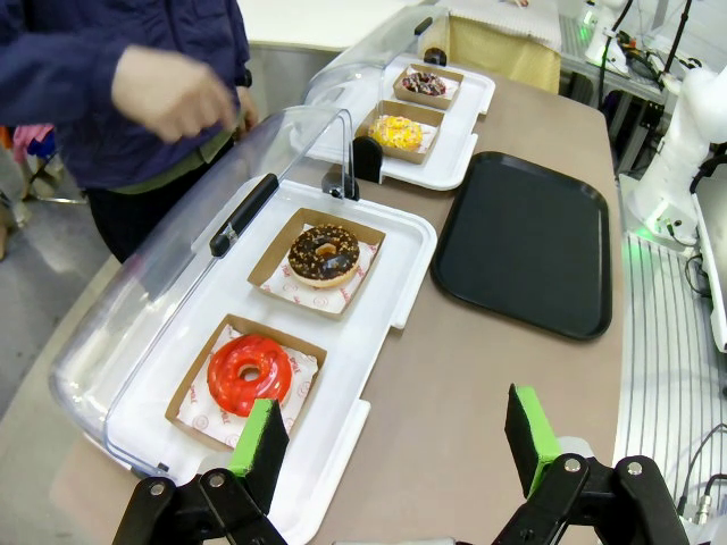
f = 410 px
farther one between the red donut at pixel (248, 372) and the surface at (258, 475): the red donut at pixel (248, 372)
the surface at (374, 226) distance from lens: 58.3 cm
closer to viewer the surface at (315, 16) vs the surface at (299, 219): the surface at (299, 219)
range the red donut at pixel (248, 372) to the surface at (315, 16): 126.4 cm
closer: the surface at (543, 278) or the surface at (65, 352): the surface at (65, 352)
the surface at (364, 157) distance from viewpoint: 62.3 cm
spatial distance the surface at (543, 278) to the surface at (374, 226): 25.4 cm
